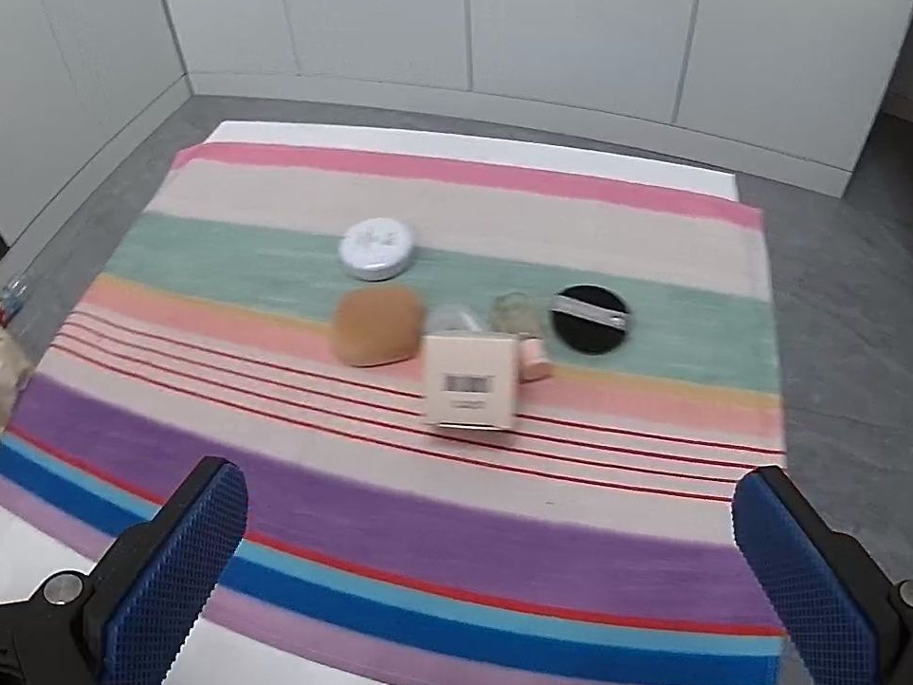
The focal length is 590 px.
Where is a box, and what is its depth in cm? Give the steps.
Location: (465, 370)
Edges: (467, 428), (471, 333)
Apparent size = √((471 - 467)² + (428 - 333)²) = 95 px
Real size ≈ 5.3 cm
Depth = focal length × real size / apparent size = 590 × 5.3 / 95 = 32.9 cm
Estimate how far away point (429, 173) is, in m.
0.518
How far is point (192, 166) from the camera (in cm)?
54.2
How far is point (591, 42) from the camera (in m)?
1.134
